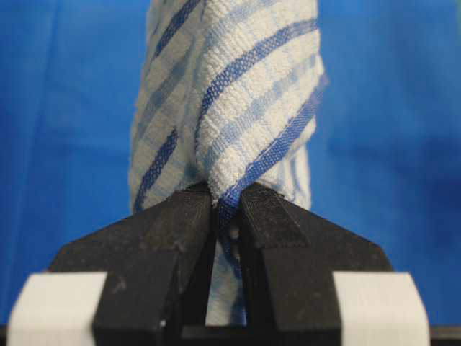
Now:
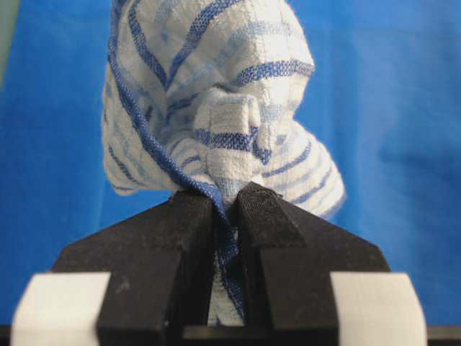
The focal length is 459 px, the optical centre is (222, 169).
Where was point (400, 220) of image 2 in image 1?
[353, 215]
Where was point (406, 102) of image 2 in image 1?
[354, 97]
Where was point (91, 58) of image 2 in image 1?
[21, 55]
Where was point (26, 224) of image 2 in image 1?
out of view
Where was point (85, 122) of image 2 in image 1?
[11, 121]
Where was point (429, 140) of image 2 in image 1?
[379, 134]
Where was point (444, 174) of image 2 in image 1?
[395, 168]
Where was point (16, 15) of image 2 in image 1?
out of view
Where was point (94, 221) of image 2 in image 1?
[16, 226]
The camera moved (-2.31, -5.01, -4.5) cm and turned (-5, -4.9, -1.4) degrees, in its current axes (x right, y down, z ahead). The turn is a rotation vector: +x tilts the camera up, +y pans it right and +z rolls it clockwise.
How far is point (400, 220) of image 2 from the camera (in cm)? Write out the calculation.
In image 1: (353, 215)
Lens distortion: small
Without the rotation = (353, 215) rotated by (5, 4.9, 1.4) degrees = (395, 179)
Shift in y = 179 - 220 = -41 px
Pixels from centre = 179 - 169 = 10 px
Depth = (focal length × move down - pixels from centre × move ahead) / shift = (459 × (-5.01) - 10 × (-4.5)) / (-41) = (-2299.59 - (-45)) / (-41) = -2254.59 / (-41) = 55.0 cm
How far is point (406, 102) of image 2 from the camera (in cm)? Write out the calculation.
In image 1: (354, 97)
Lens distortion: small
Without the rotation = (354, 97) rotated by (5, 4.9, 1.4) degrees = (403, 56)
Shift in y = 56 - 102 = -46 px
Pixels from centre = 56 - 169 = -113 px
Depth = (focal length × move down - pixels from centre × move ahead) / shift = (459 × (-5.01) - (-113) × (-4.5)) / (-46) = (-2299.59 - 508.5) / (-46) = -2808.09 / (-46) = 61.0 cm
